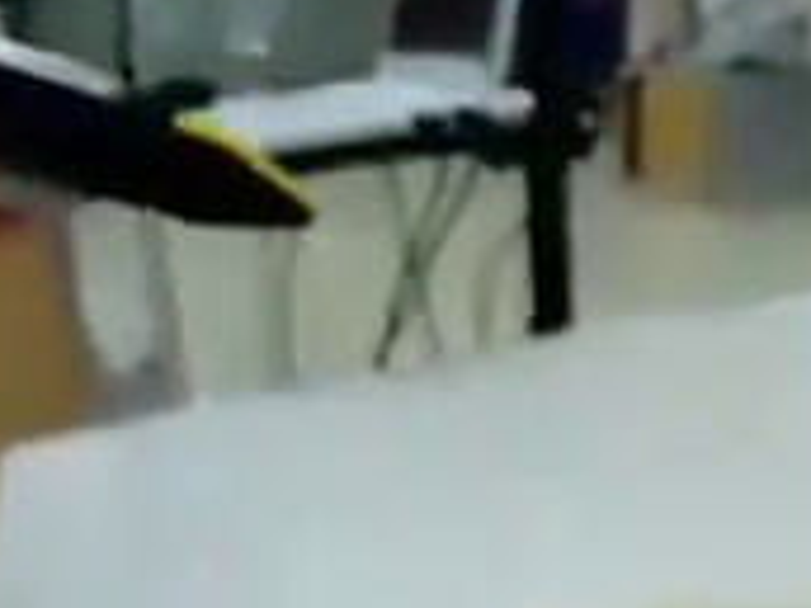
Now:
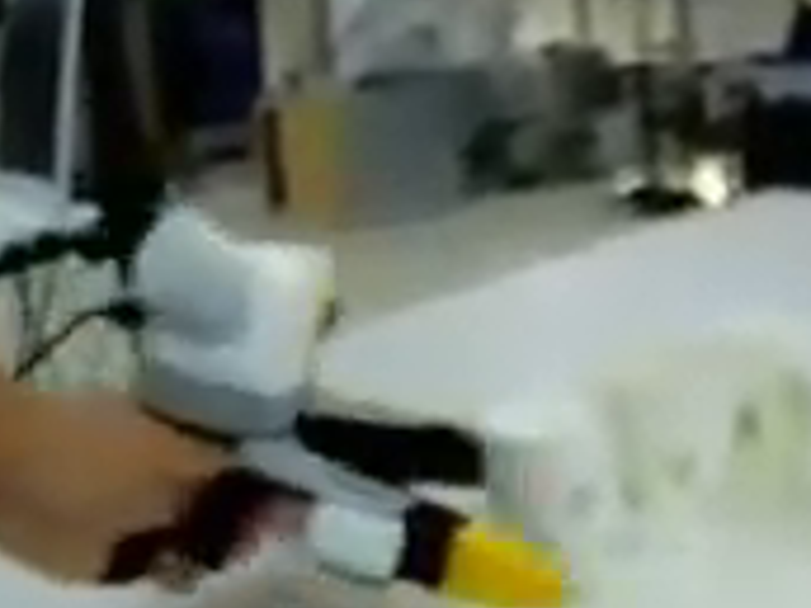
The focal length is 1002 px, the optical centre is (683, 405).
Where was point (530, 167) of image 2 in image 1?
out of view
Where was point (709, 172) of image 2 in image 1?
out of view
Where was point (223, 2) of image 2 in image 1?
out of view
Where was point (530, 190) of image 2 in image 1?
out of view
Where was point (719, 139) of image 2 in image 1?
out of view
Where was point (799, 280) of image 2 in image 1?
out of view
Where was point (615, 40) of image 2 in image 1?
out of view
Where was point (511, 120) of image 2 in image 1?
out of view
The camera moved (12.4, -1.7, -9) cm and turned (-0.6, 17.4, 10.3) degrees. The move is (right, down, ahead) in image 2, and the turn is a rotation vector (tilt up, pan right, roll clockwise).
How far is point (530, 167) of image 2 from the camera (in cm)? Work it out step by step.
Match in image 1: out of view, so can't triangulate
Depth by eye ≈ 606.9 cm
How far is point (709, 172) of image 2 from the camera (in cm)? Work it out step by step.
Match in image 1: out of view, so can't triangulate
Depth by eye ≈ 553.2 cm
